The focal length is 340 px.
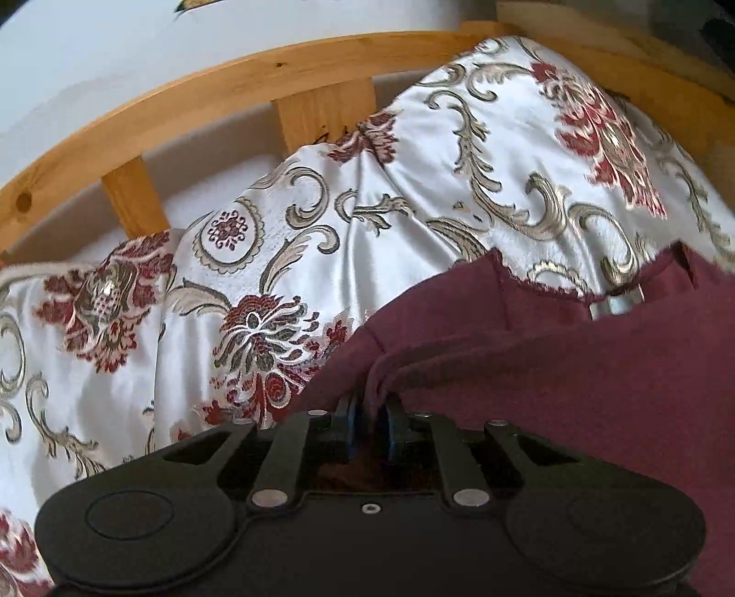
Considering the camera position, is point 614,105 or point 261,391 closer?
point 261,391

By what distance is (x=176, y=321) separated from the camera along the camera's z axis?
0.219 meters

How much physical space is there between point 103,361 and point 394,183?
287mm

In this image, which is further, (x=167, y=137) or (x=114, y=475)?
(x=167, y=137)

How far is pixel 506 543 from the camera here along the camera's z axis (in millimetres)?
46

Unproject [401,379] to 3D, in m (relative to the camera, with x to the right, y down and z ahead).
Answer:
(0.013, 0.026, 0.147)

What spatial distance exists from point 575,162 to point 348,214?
0.201m

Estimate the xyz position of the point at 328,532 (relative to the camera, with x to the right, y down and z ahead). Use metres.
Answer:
(-0.008, 0.038, 0.052)

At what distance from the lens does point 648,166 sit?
26.1 centimetres

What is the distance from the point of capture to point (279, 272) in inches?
9.77

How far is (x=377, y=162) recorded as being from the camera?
11.10 inches

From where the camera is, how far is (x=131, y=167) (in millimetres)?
242

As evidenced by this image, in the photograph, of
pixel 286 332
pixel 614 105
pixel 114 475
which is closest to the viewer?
pixel 114 475

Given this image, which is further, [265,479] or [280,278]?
[280,278]

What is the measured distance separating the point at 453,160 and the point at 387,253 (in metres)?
0.114

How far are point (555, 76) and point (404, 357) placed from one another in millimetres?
336

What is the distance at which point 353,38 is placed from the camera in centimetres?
28.3

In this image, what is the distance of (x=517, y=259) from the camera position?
22.8cm

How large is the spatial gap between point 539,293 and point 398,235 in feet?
0.347

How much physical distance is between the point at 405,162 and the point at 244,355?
0.667 ft

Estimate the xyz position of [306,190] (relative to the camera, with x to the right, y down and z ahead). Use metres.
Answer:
(-0.059, -0.114, 0.287)

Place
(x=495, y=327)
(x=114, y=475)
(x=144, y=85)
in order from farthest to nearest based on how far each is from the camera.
(x=144, y=85) → (x=495, y=327) → (x=114, y=475)

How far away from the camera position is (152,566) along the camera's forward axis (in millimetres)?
35
